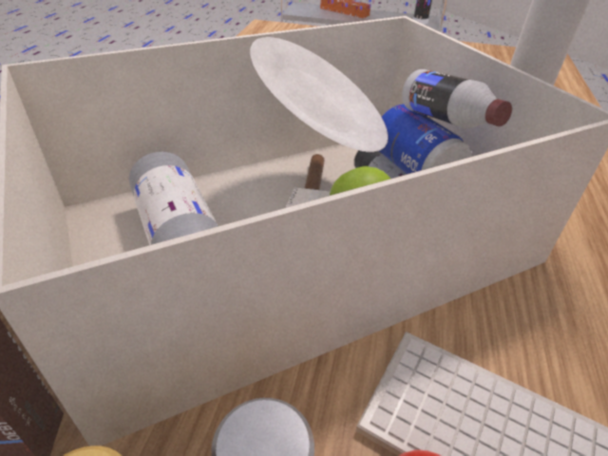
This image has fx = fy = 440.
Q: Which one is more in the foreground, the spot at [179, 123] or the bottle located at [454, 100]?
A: The bottle located at [454, 100]
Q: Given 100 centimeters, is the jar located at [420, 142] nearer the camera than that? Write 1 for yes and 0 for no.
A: 1
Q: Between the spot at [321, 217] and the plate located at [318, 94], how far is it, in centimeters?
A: About 31.3 centimeters
